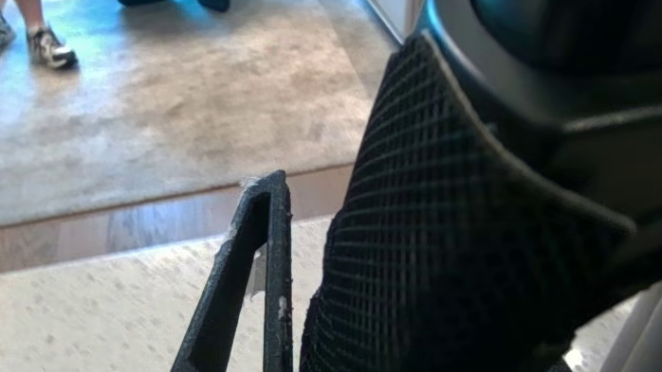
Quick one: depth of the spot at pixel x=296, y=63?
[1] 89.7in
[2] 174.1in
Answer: [1]
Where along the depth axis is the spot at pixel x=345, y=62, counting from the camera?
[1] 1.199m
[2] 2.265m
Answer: [2]
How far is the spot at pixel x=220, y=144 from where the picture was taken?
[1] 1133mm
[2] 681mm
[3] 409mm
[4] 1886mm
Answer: [4]
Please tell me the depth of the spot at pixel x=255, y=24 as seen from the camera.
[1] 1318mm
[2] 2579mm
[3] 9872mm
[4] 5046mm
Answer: [2]
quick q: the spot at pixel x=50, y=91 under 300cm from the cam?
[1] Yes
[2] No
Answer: [1]
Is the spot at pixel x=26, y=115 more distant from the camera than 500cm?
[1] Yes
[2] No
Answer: [2]
